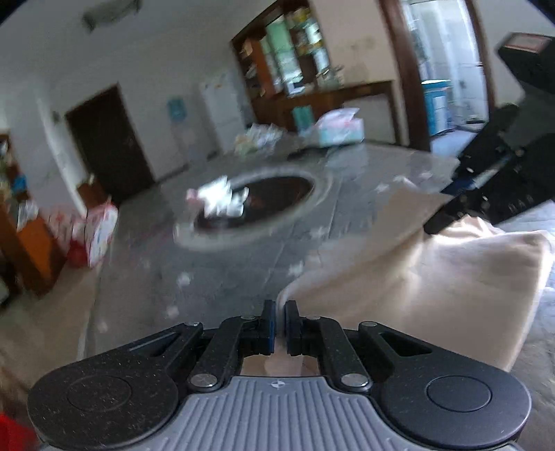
Q: Give me the depth of the point at x=246, y=340. Give it in cm. Leave out the unit.
A: 9.9
Q: Give me the depth of the worktop located at x=243, y=271. Give it in cm. Leave out the unit.
A: 29.4
Q: Give me the depth of the cream garment located at x=434, y=278. Give it in cm. Leave out the unit.
A: 17.5
Q: Give me the depth of the point at x=215, y=310. Give it in cm. Leave out the unit.
A: 25.1
Q: Give me the depth of the point at x=448, y=203. Give it in cm. Leave out the unit.
A: 17.7
Q: Give me the depth of the point at x=59, y=198. Give it in cm. Leave out the unit.
A: 245.8
Q: Tell me: the point at x=117, y=111 or the point at x=369, y=112, which is nearer the camera?
A: point at x=369, y=112
Q: Are the camera and the point at x=365, y=100 separated by more than 370 cm? True or false?
A: false
